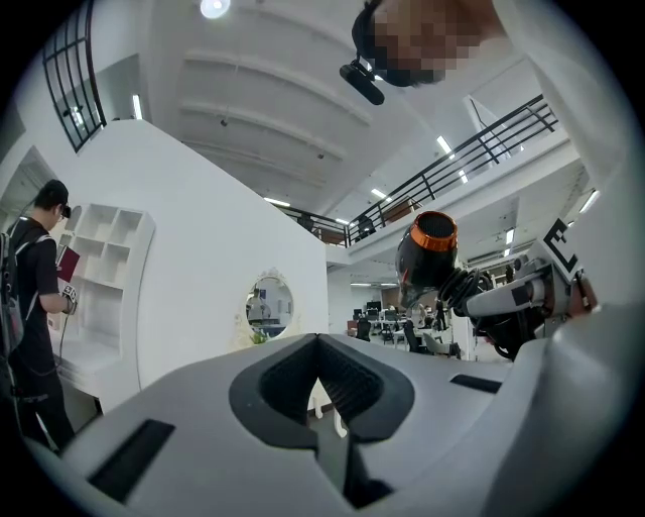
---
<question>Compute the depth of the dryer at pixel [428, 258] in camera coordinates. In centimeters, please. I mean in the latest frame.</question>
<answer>approximately 16 centimetres</answer>
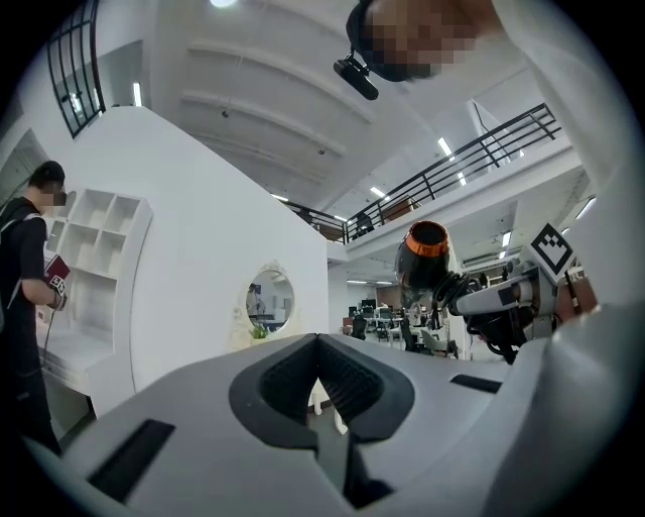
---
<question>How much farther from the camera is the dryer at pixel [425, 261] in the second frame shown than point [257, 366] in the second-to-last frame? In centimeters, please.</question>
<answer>11 centimetres</answer>
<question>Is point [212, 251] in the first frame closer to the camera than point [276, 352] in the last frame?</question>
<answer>nope</answer>
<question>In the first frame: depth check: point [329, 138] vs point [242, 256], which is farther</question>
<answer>point [329, 138]</answer>
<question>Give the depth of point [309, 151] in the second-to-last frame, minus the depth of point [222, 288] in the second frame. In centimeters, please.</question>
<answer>275 centimetres</answer>
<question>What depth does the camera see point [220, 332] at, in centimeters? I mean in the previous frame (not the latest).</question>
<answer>approximately 98 centimetres</answer>
